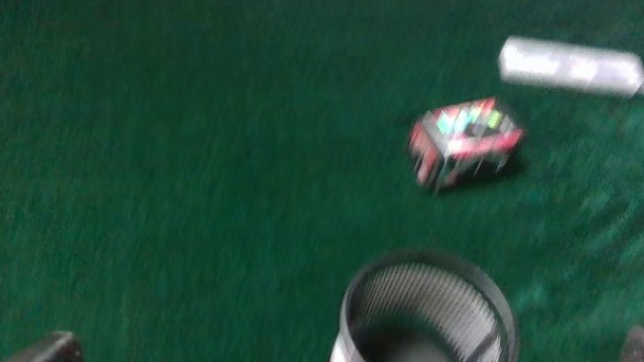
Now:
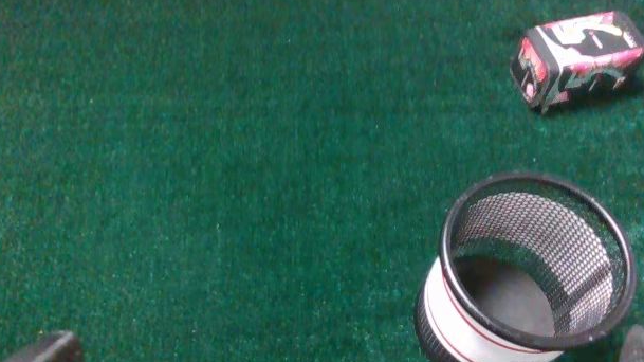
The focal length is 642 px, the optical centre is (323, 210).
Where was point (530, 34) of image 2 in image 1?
[421, 121]
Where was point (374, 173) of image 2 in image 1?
[281, 250]
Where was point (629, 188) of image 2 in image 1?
[517, 257]
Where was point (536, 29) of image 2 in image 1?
[426, 115]
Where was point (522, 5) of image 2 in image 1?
[414, 94]
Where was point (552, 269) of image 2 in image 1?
[449, 335]
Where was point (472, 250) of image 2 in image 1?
[375, 320]
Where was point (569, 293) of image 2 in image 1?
[466, 357]
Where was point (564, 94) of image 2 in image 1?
[451, 178]
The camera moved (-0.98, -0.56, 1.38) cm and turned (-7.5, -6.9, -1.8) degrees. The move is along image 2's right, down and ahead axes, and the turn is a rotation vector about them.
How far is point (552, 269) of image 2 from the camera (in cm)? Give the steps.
Same point in image 1: (449, 335)
Lens distortion: small
Without the rotation = (449, 335) rotated by (7.5, 6.9, 1.8) degrees = (526, 257)
Disparity in x = 526 - 552 = -26 px
Pixels from centre = 526 - 323 = 203 px
Depth = (focal length * move right - pixels from centre * move ahead) / disparity = (642 * (-0.98) - 203 * 1.38) / (-26) = (-629.16 - 280.14) / (-26) = -909.3 / (-26) = 35.0 cm
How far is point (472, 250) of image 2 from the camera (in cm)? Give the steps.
Same point in image 1: (375, 320)
Lens distortion: small
Without the rotation = (375, 320) rotated by (7.5, 6.9, 1.8) degrees = (451, 239)
Disparity in x = 451 - 472 = -21 px
Pixels from centre = 451 - 323 = 128 px
Depth = (focal length * move right - pixels from centre * move ahead) / disparity = (642 * (-0.98) - 128 * 1.38) / (-21) = (-629.16 - 176.64) / (-21) = -805.8 / (-21) = 38.4 cm
